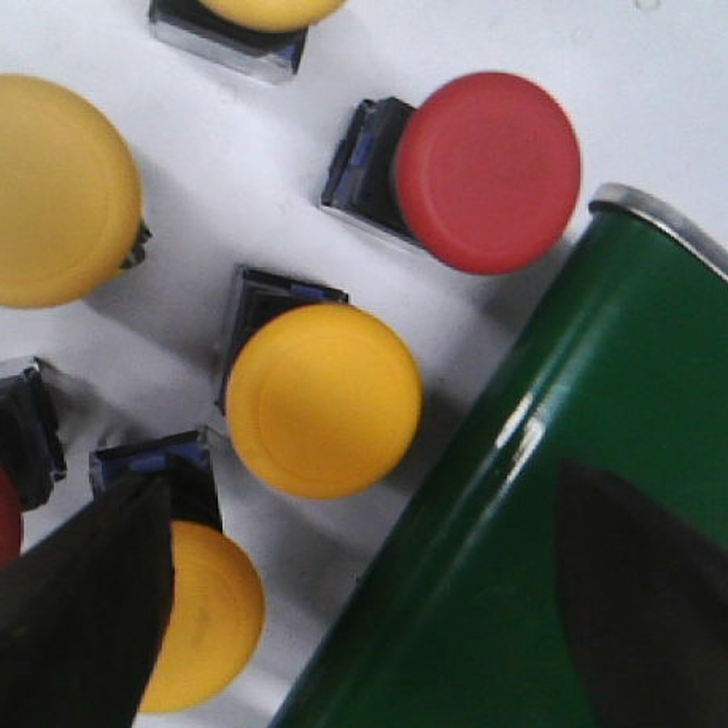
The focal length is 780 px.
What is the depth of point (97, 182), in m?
0.13
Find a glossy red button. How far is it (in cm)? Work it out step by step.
Position in the image: (490, 151)
Endpoints: (487, 73), (487, 272)
Apparent size = 272 - 73 = 199 px
True size: about 3.7 cm
Depth = focal length * true size / apparent size = 780 * 3.7 / 199 = 14.5 cm
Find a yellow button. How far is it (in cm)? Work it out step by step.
Position in the image: (19, 189)
Endpoints: (17, 75), (17, 305)
Apparent size = 305 - 75 = 230 px
True size: about 3.8 cm
Depth = focal length * true size / apparent size = 780 * 3.8 / 230 = 12.9 cm
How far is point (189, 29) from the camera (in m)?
0.18
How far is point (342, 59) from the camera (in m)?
0.21
